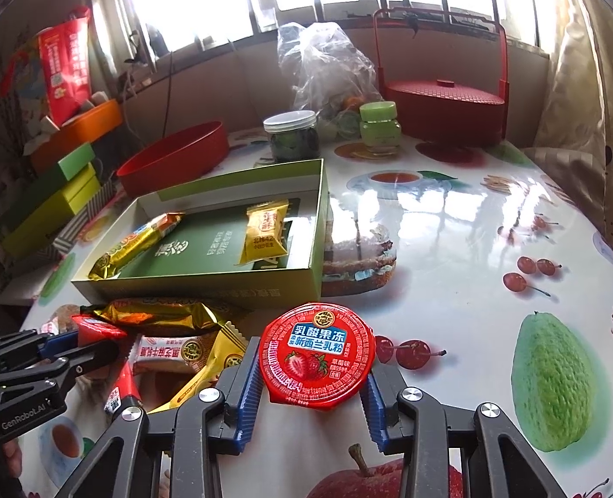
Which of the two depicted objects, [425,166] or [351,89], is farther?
[351,89]

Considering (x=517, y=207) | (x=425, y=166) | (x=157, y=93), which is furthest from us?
(x=157, y=93)

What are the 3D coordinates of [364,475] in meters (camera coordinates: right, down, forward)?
(0.027, 0.102, 0.088)

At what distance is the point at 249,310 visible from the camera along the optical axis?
171mm

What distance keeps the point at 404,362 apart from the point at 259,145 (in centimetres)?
41.7

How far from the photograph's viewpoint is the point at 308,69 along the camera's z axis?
34.2cm

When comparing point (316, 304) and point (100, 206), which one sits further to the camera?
point (100, 206)

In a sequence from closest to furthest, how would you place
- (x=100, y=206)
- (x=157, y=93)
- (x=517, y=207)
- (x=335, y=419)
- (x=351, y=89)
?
(x=335, y=419)
(x=517, y=207)
(x=351, y=89)
(x=100, y=206)
(x=157, y=93)

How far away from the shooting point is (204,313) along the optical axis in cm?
14.8

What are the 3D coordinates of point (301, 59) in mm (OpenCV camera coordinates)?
(-8, -326, 374)

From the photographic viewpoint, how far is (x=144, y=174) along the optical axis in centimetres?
33.9

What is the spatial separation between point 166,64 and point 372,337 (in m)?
0.725

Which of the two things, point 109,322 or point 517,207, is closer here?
point 109,322

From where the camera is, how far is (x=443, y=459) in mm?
43

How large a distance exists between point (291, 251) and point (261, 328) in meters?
0.069

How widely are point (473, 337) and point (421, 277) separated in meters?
0.055

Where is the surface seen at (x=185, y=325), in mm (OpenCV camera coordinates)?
(-74, 46, 148)

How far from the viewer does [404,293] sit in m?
0.161

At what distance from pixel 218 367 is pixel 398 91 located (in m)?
0.418

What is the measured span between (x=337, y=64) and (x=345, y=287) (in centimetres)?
35.7

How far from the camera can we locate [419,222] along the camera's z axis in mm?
210

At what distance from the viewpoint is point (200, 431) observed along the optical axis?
0.187ft

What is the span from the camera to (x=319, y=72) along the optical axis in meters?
0.345
